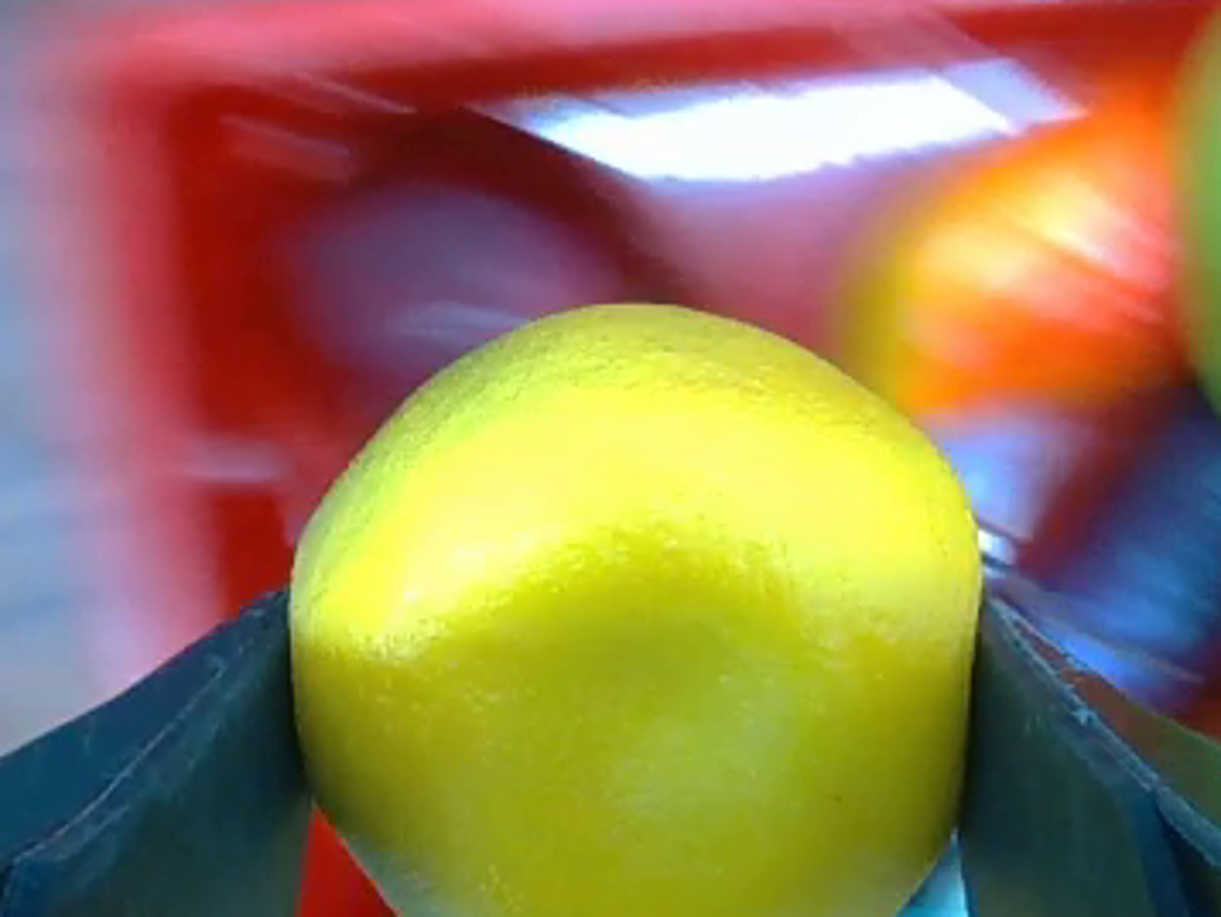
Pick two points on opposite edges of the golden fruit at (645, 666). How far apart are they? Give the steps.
Real size ≈ 6.3 cm
Edge pixels: (290, 627), (967, 702)
Size in the image = √((967 - 290)² + (702 - 627)²) = 681 px
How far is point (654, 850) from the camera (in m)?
0.119
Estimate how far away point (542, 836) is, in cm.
11.9
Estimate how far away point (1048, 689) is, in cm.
11.1
